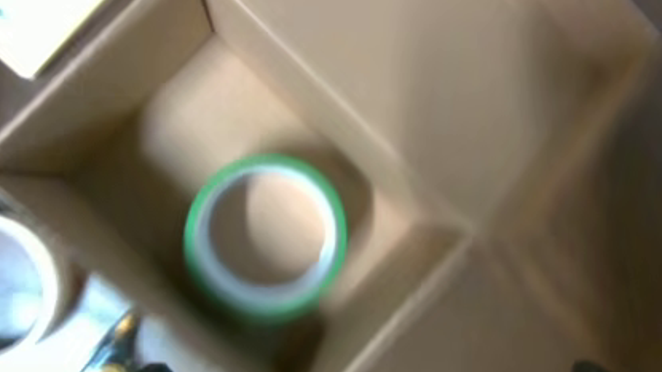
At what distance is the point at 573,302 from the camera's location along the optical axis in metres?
0.364

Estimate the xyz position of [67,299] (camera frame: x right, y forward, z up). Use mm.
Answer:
(-161, 325, -70)

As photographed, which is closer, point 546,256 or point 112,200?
point 112,200

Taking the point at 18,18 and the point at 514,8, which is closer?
the point at 514,8

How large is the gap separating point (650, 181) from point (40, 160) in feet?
1.307

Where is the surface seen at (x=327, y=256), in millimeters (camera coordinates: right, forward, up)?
(-1, 308, -42)

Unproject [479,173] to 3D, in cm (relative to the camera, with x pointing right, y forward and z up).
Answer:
(7.5, 25.6, 0.6)

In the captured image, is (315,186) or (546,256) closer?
(315,186)

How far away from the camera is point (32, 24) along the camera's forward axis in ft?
1.034

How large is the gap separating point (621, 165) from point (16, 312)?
1.382 feet

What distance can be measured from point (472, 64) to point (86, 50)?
17.8cm

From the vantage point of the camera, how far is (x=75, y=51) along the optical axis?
33.3 cm

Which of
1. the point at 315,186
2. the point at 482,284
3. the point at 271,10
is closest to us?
the point at 271,10

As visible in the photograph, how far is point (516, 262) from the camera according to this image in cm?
36.0

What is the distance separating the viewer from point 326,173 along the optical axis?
346mm

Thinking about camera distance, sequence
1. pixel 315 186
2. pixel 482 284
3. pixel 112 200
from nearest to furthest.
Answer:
pixel 315 186, pixel 112 200, pixel 482 284

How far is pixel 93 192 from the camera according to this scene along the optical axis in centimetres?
32.9

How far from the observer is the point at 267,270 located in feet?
1.113

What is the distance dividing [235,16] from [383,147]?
99mm

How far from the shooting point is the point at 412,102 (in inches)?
9.92

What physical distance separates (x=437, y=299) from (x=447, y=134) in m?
0.145

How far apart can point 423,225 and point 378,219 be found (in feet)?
0.119

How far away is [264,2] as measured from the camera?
0.801 ft
